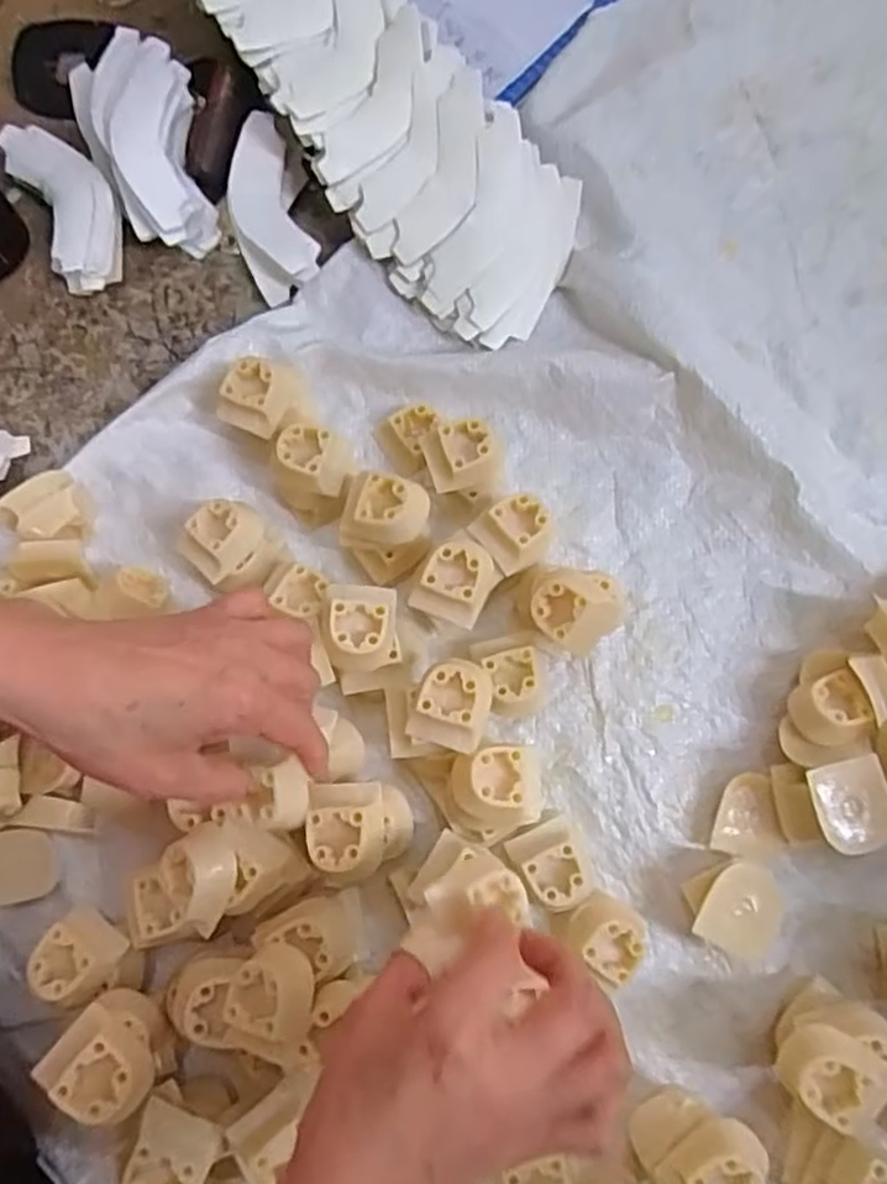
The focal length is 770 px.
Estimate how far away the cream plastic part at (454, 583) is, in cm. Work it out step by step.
Endpoints: (477, 542), (433, 618)
Physical size ≈ 4.7 cm
Size in pixels = √((477 - 433)² + (618 - 542)²) = 88 px
Distance from the camera = focal length × physical size / size in pixels = 770 × 4.7 / 88 = 41.1 cm
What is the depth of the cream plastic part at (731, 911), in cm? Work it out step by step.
Endpoints: (765, 867), (723, 952)
Physical size ≈ 5.1 cm
Size in pixels = √((765 - 723)² + (952 - 867)²) = 95 px
Distance from the camera = focal length × physical size / size in pixels = 770 × 5.1 / 95 = 41.3 cm
